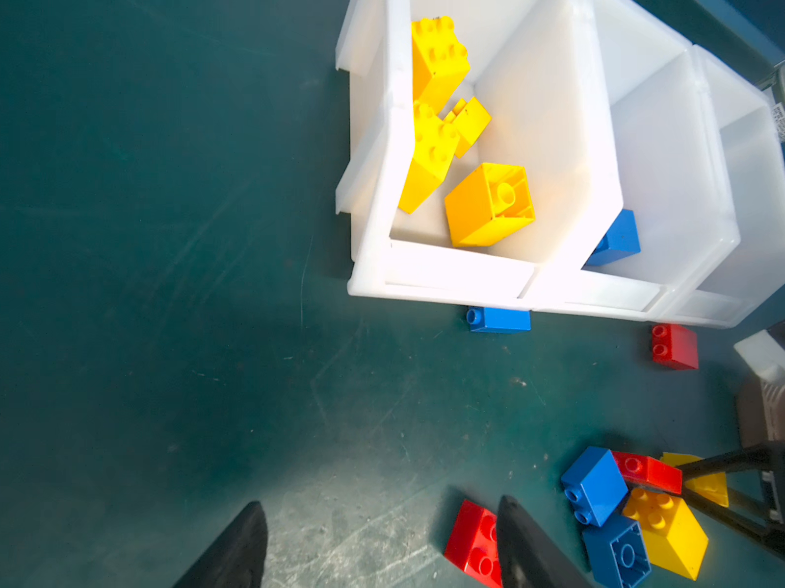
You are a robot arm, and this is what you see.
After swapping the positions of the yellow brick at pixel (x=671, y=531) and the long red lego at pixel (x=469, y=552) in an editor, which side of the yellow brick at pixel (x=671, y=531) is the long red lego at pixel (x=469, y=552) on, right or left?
Right.
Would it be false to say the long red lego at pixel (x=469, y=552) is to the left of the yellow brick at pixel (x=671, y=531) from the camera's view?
No.
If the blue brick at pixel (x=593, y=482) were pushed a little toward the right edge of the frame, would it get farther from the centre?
Yes.
